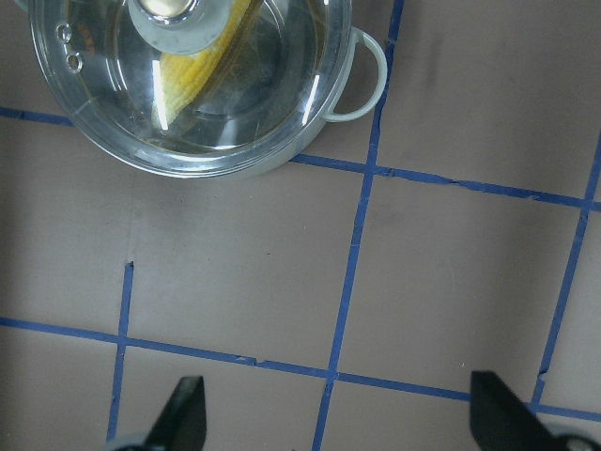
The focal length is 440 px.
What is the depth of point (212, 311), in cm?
49.4
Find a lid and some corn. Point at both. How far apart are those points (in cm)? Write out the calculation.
Lid: at (213, 110), depth ~ 41.8 cm
Corn: at (186, 74), depth ~ 37.7 cm
Gap across the image ~ 2.5 cm
Depth gap = 41.8 - 37.7 = 4.1 cm
Straight-line distance = sqrt(gap across the image**2 + depth gap**2) = sqrt(2.5**2 + 4.1**2) = 4.8 cm
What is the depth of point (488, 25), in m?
0.44
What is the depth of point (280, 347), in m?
0.50
